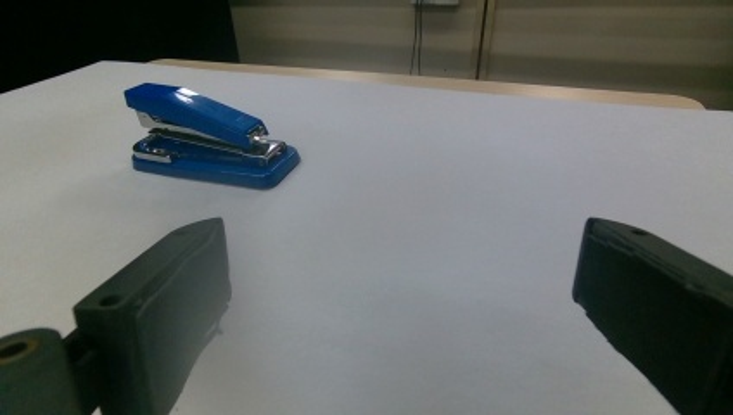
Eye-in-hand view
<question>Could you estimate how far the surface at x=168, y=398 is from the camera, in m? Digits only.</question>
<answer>0.065</answer>
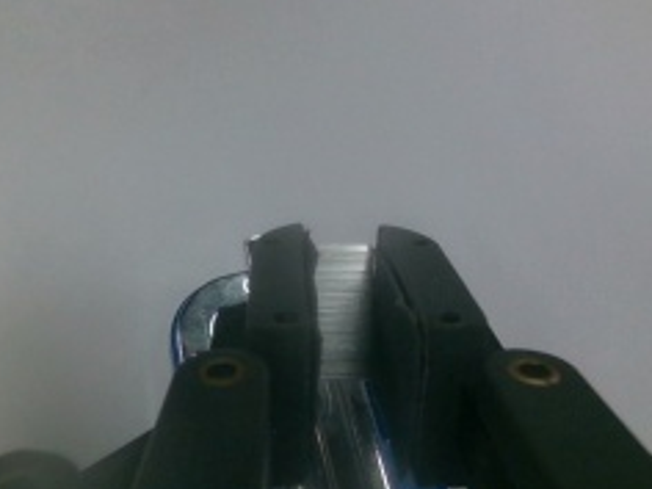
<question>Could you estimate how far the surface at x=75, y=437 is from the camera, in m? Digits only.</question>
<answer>0.145</answer>
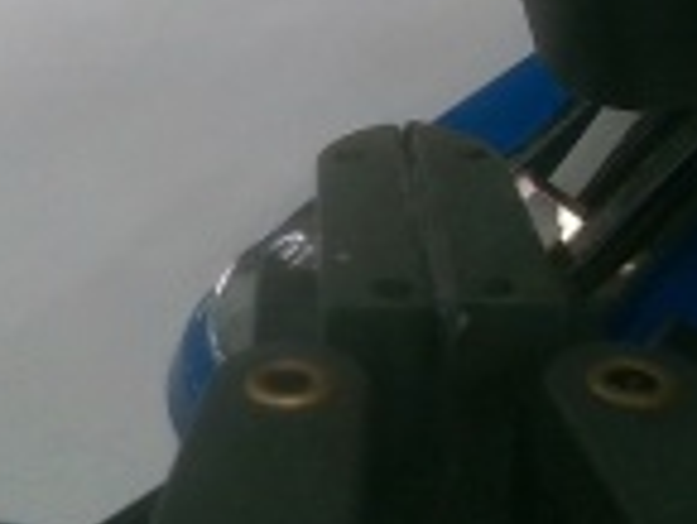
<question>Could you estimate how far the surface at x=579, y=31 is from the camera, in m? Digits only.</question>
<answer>0.094</answer>
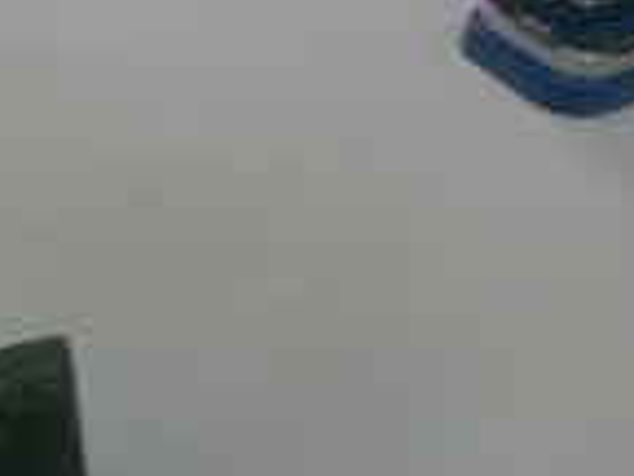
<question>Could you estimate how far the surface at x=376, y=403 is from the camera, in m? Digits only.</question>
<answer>0.187</answer>
